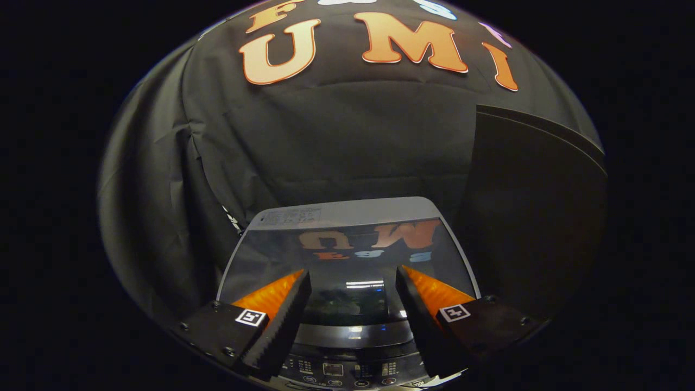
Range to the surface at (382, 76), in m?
0.402 meters

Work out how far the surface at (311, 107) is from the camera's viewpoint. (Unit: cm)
48.8 centimeters

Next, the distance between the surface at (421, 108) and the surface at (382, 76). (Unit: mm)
169 millimeters

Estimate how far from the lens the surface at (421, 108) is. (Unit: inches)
17.9 inches

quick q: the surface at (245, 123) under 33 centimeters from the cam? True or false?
false

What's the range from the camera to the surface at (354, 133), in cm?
53.3 centimeters

